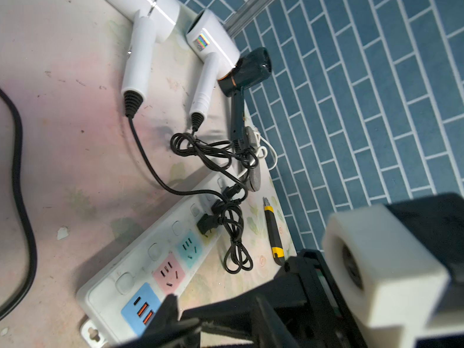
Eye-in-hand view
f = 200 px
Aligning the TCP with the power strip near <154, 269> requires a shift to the left.
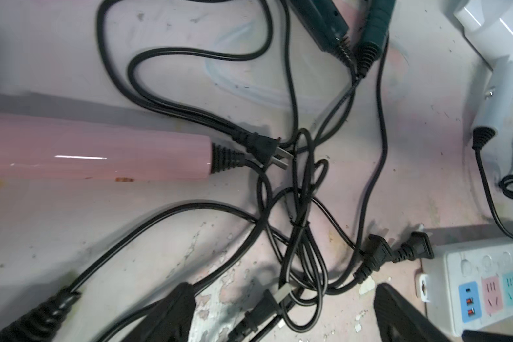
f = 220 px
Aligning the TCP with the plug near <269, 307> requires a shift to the left.
